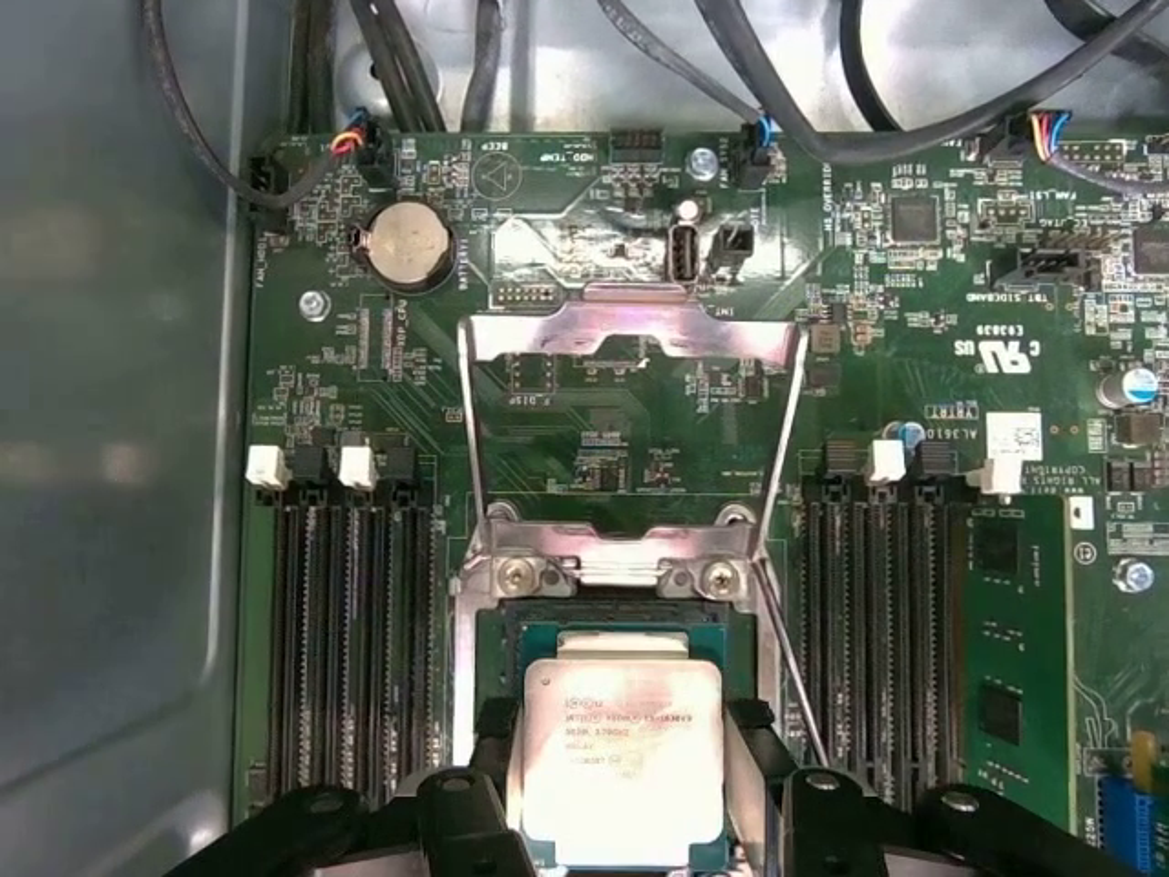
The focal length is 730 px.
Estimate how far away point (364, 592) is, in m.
0.169
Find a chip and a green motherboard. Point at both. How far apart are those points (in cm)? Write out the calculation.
Chip: pixel (916, 211), depth ≈ 17.5 cm
Green motherboard: pixel (976, 296), depth ≈ 17.3 cm
Gap across the image ≈ 2.5 cm
Depth gap = 17.5 - 17.3 = 0.2 cm
Total distance = sqrt(gap across the image^2 + depth gap^2) = sqrt(2.5^2 + 0.2^2) = 2.5 cm
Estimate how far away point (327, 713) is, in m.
0.168
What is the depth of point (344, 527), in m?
0.169
